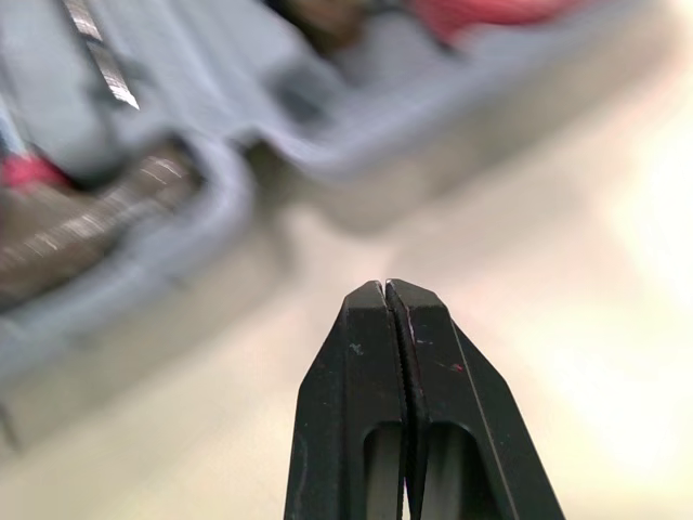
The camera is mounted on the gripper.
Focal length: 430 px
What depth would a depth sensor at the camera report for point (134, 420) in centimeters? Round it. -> 10 centimetres
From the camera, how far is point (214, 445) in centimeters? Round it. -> 10 centimetres
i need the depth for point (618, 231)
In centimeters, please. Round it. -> 11 centimetres
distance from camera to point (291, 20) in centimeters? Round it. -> 11 centimetres
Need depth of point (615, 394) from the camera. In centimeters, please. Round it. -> 10 centimetres
